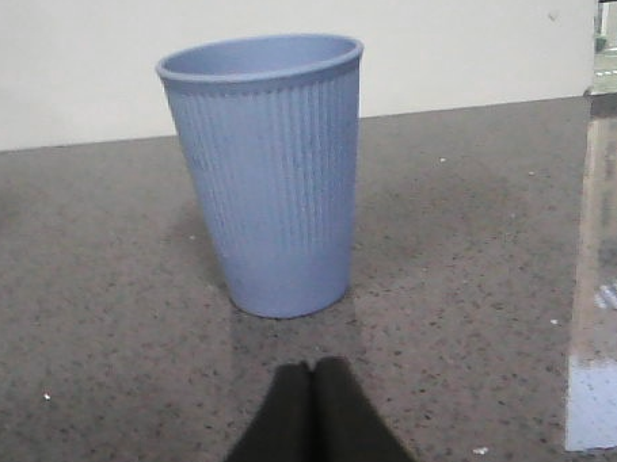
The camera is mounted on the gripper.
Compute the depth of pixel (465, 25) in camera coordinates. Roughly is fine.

About 21 in from the camera.

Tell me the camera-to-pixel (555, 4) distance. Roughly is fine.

Somewhere near 21 in.

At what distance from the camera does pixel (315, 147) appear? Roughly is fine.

I'd estimate 10 in.

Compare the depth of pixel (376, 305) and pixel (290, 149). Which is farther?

Pixel (376, 305) lies farther out.

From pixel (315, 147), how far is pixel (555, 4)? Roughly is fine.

Around 14 in.

